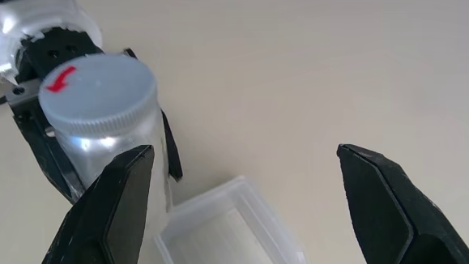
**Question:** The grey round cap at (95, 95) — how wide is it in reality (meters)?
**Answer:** 0.05 m

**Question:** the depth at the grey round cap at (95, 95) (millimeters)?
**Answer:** 135 mm

